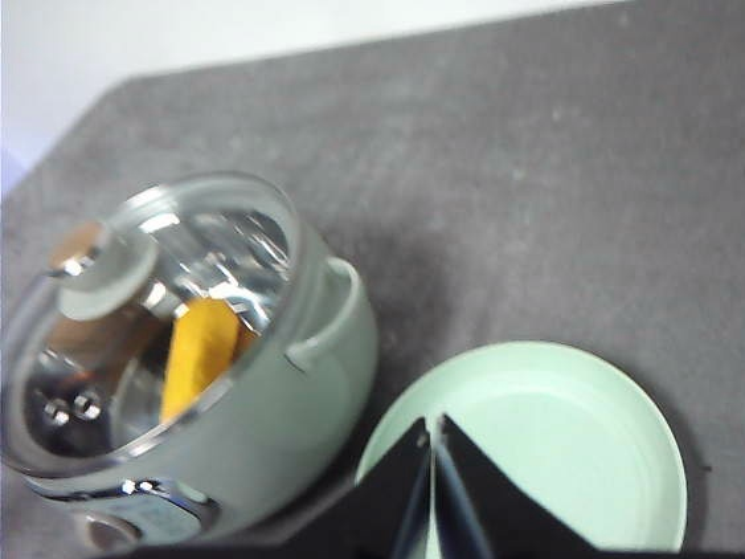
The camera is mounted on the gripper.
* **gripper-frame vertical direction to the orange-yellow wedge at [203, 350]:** down
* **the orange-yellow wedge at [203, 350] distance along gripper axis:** 11 in
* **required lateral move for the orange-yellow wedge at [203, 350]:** left
